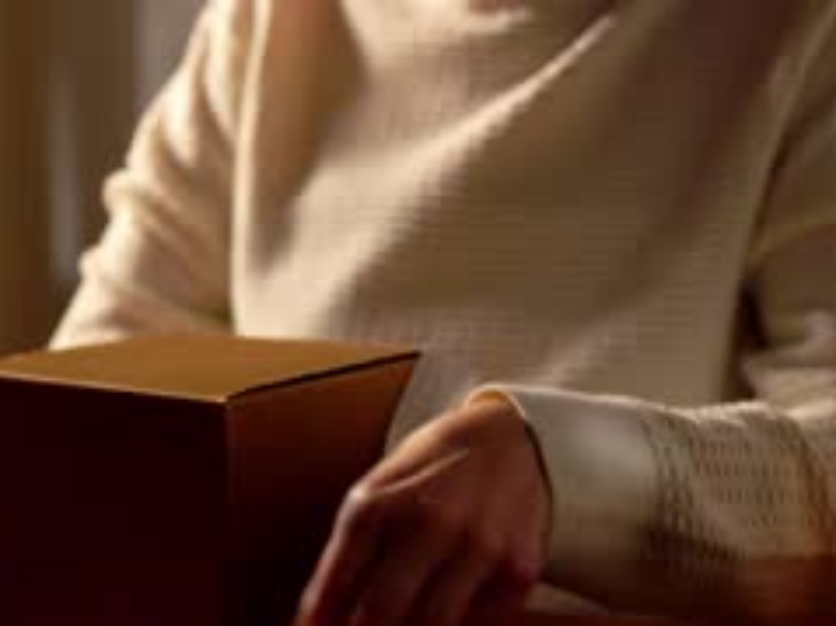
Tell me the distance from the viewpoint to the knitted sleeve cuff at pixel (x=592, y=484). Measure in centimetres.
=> Roughly 127.4 centimetres from the viewpoint.
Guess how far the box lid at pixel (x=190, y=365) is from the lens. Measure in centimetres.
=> 122.7 centimetres, roughly.
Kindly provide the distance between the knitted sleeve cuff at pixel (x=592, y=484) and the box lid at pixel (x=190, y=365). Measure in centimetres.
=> That's roughly 19.2 centimetres.
